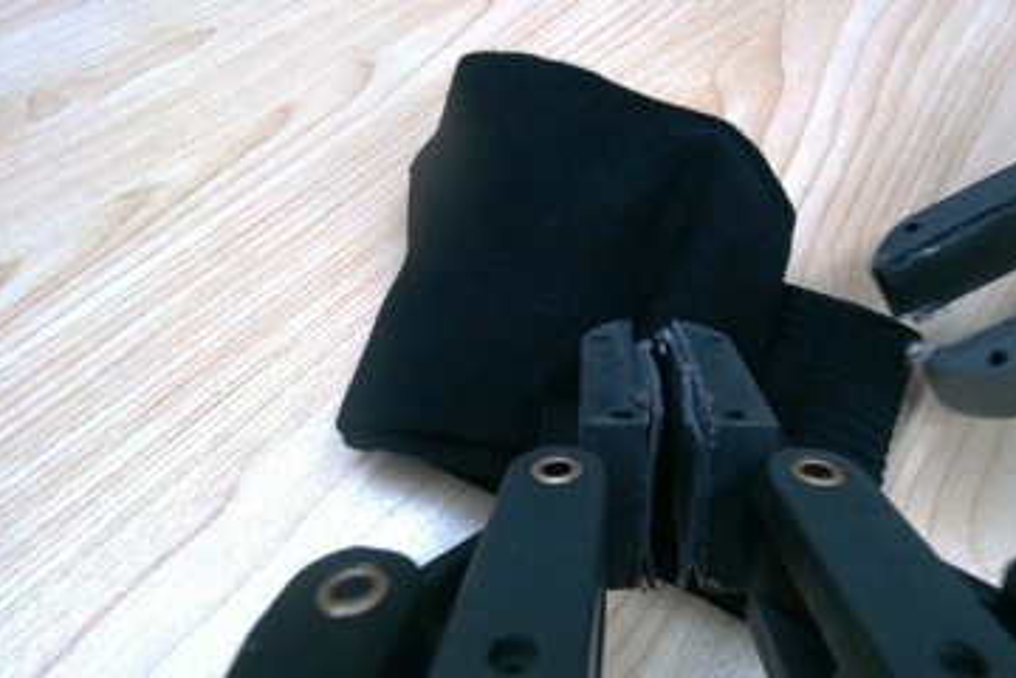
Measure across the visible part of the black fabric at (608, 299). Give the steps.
Physical size ≈ 9.8 cm
Endpoints: (411, 241), (901, 386)
Apparent size = √((901 − 411)² + (386 − 241)²) = 511 px
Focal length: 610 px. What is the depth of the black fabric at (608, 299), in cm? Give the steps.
Distance from the camera = focal length × physical size ÷ apparent size = 610 × 9.8 ÷ 511 = 11.7 cm
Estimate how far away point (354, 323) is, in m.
0.148
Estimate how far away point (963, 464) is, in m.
0.133
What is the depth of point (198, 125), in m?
0.188
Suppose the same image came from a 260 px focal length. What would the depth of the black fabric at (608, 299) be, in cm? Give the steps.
Distance from the camera = focal length × physical size ÷ apparent size = 260 × 9.8 ÷ 511 = 5.0 cm
